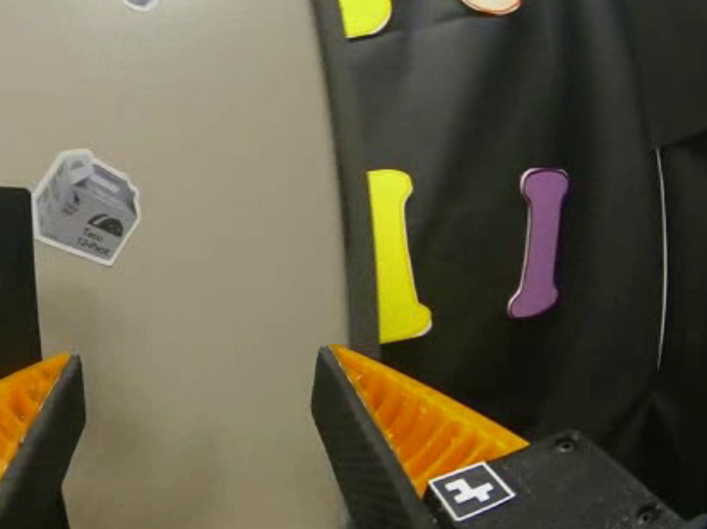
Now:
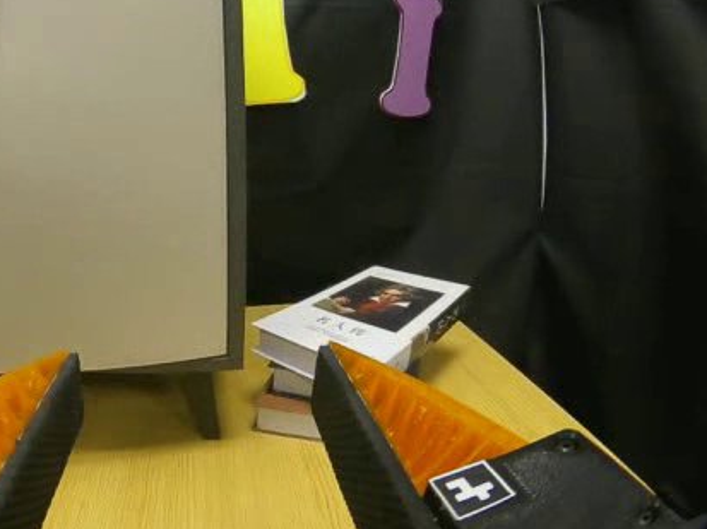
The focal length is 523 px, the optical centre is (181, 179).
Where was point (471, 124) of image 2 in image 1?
[596, 302]
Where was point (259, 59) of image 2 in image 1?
[389, 293]
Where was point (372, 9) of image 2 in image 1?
[501, 208]
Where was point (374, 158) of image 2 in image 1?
[496, 369]
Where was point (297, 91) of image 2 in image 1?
[423, 323]
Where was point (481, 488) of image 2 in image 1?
on the gripper
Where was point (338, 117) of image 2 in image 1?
[462, 339]
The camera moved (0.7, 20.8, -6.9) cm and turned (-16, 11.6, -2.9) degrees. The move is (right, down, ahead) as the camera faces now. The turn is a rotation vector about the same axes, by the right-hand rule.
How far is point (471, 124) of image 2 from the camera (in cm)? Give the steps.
Match in image 1: (596, 302)
Lens distortion: too large to triangulate
Estimated depth ≈ 87.6 cm
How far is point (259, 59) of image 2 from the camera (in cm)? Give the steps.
Match in image 1: (389, 293)
Lens distortion: too large to triangulate
Estimated depth ≈ 82.0 cm
